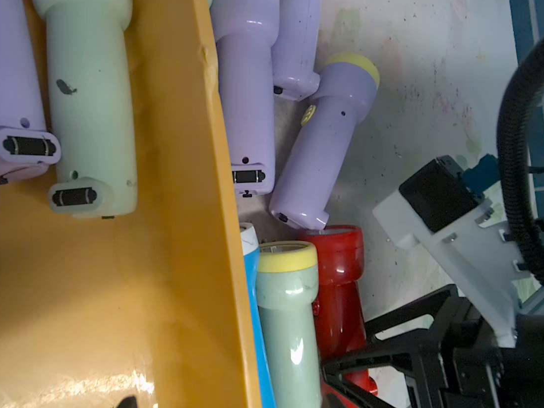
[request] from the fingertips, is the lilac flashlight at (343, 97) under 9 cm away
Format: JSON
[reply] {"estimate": false}
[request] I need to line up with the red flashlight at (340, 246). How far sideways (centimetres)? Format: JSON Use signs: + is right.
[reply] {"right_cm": 7.3}
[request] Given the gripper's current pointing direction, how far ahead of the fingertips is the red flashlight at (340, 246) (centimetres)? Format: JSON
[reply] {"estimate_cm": 12.3}
